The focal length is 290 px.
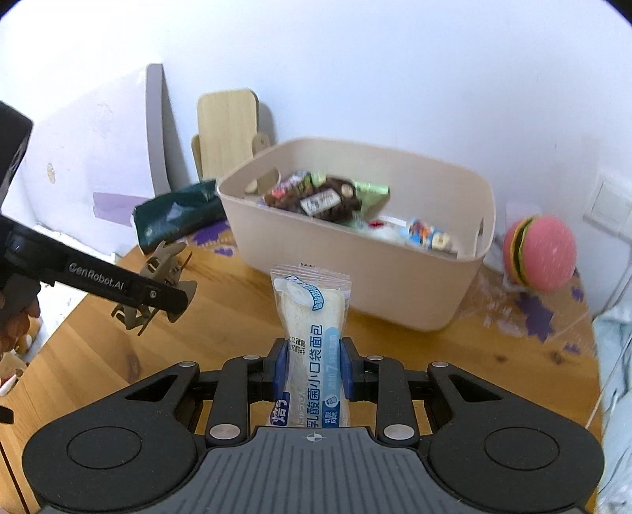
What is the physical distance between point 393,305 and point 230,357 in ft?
0.57

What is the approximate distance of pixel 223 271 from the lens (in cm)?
38.9

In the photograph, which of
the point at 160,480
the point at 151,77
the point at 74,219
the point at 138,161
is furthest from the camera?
the point at 74,219

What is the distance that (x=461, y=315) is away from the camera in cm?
31.1

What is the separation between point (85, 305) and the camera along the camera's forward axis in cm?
36.0

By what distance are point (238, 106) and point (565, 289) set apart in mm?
580

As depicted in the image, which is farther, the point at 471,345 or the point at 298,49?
the point at 298,49

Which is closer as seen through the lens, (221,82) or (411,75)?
(411,75)

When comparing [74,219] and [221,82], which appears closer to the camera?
[221,82]

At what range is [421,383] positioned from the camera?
8.6 centimetres

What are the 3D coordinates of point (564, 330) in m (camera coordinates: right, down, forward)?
(0.327, 0.064, 0.276)

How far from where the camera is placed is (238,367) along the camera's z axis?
3.47 inches

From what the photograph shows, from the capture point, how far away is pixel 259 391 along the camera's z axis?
9.0 centimetres

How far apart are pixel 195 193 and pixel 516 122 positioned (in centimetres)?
48.2

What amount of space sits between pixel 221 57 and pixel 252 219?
346 mm

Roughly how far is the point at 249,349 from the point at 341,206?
0.19 meters

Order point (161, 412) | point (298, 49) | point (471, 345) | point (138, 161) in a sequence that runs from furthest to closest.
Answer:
point (138, 161) → point (298, 49) → point (471, 345) → point (161, 412)

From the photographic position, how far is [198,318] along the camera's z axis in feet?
1.10

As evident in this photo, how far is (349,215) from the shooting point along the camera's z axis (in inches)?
13.92

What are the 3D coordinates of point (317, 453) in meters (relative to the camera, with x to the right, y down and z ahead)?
(0.001, 0.035, 0.052)

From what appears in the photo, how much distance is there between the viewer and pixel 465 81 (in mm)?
280

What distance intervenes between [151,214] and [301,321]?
394 mm

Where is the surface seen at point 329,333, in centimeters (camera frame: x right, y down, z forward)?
(0.7, 2.1, 11.9)
